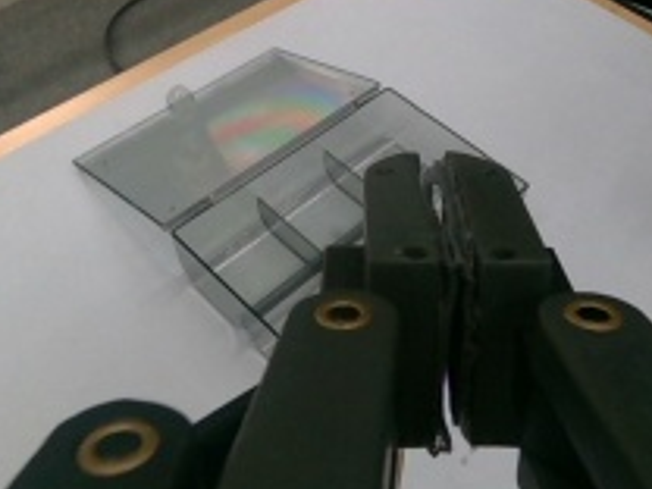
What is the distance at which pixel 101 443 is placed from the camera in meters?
0.064

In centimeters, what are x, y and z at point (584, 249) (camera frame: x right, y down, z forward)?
(17.3, 0.3, 44.2)

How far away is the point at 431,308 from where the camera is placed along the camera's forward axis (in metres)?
0.086

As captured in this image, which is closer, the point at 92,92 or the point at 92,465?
the point at 92,465

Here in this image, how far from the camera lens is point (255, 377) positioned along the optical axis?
391 millimetres

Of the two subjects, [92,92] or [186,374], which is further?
[92,92]

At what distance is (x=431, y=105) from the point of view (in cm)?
52.4

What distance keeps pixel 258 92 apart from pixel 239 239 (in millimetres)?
136

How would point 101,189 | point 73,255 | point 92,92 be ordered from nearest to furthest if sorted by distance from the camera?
point 73,255, point 101,189, point 92,92

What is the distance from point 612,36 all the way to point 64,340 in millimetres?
500

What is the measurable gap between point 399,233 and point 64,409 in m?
0.337

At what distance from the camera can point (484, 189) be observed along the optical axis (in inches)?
4.06

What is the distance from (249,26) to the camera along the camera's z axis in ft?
2.002

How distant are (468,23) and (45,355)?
42.6cm

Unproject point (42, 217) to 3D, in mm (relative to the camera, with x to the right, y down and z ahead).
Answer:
(-183, -18, 458)

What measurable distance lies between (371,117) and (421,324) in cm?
39.5

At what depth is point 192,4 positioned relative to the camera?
1.652 meters

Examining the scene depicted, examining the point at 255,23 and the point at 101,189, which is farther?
the point at 255,23

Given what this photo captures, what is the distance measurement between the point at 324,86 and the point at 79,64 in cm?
117.9

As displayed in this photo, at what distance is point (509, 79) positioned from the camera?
0.541m

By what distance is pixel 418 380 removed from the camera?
3.42 inches

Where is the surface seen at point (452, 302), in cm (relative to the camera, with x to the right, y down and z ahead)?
(1.7, 0.8, 9.2)

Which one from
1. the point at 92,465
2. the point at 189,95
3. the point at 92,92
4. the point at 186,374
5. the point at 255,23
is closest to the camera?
the point at 92,465
